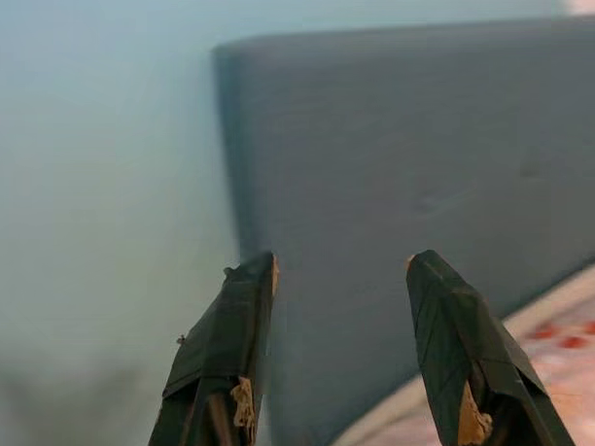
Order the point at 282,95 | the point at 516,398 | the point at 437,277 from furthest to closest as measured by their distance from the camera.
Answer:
the point at 282,95
the point at 437,277
the point at 516,398

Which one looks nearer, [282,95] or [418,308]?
[418,308]

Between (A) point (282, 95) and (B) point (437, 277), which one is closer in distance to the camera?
(B) point (437, 277)

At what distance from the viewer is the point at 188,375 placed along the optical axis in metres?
0.066

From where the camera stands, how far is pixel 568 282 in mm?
730

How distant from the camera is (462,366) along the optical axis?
0.231 feet

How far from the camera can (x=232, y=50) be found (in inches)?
14.31

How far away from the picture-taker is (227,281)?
3.34 inches

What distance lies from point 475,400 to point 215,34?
1.246ft

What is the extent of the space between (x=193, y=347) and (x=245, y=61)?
308 mm

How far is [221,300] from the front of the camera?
78 millimetres

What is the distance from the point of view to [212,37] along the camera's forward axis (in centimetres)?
36.6

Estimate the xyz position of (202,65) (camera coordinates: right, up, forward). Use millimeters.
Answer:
(-90, 150, 374)

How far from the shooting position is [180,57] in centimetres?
36.3

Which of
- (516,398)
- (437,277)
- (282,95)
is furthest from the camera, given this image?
(282,95)

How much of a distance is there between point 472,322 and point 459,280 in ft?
0.049

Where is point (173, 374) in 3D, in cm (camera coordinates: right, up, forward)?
(-2.1, -2.6, 6.9)

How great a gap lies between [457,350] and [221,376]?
0.043 m

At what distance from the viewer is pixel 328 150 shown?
367mm

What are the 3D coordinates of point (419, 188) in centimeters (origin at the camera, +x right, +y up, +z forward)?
(13.5, 3.8, 43.4)

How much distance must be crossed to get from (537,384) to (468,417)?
1.3 cm
